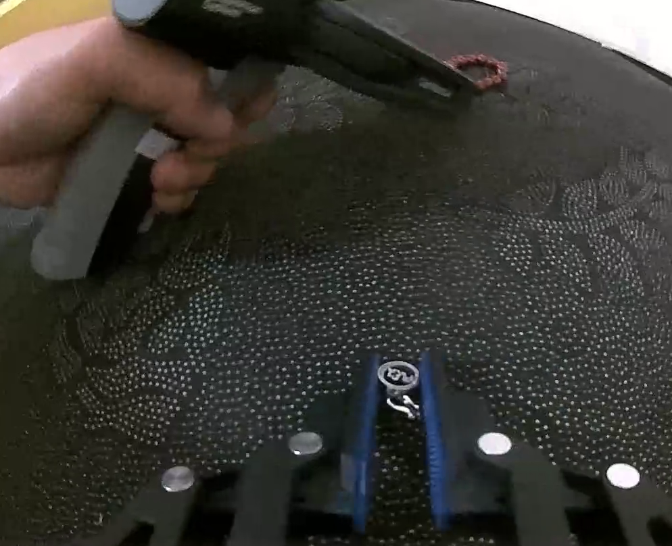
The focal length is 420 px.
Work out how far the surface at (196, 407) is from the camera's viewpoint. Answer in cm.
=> About 13.3 centimeters from the camera.
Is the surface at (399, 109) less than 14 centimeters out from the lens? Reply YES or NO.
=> NO
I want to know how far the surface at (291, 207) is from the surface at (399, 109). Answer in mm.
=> About 94 millimeters apart.
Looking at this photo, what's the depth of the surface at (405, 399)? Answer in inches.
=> Looks like 4.9 inches.
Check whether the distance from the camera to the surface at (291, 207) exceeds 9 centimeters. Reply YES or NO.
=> YES
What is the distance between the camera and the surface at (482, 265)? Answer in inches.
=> I'd say 6.1 inches.
